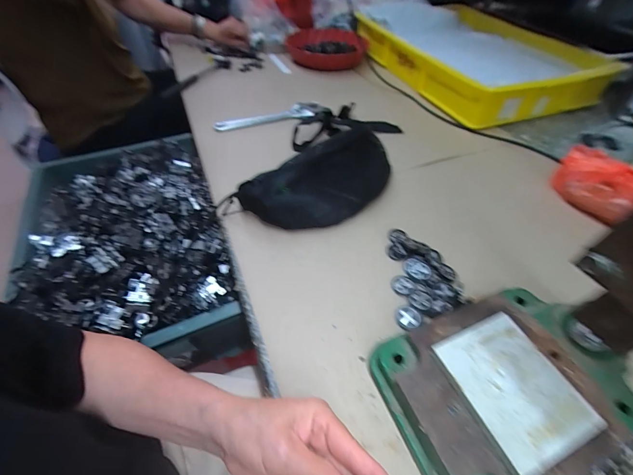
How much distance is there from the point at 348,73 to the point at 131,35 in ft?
2.541

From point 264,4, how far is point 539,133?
2.747 ft

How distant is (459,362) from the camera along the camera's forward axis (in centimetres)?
27.5

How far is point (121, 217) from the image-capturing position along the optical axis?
44.3 cm

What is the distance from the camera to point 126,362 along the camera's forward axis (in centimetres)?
30.0

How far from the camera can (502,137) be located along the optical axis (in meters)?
0.630

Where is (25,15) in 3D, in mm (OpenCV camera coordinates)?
(-578, -442, 595)

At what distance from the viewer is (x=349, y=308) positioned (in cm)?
36.7

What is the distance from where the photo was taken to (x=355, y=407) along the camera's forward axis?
0.298m

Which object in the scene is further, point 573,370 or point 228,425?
point 573,370

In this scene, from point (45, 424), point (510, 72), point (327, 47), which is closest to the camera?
point (45, 424)

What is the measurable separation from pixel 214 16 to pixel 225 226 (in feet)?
2.994

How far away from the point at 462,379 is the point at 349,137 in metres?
0.375

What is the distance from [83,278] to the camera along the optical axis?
0.433 meters

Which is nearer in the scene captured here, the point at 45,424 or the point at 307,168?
the point at 45,424

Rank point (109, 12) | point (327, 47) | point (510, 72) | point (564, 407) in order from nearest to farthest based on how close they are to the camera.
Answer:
point (564, 407)
point (109, 12)
point (327, 47)
point (510, 72)

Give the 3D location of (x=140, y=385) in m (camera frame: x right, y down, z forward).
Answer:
(-0.165, 0.139, 0.281)

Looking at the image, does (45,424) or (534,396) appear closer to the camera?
(45,424)

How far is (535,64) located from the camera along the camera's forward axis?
1052 mm

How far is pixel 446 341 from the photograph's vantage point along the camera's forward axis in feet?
0.948

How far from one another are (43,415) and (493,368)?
36.5 centimetres

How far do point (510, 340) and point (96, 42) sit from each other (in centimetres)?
94.2

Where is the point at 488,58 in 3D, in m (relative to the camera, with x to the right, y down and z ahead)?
(0.589, -0.612, 1.023)
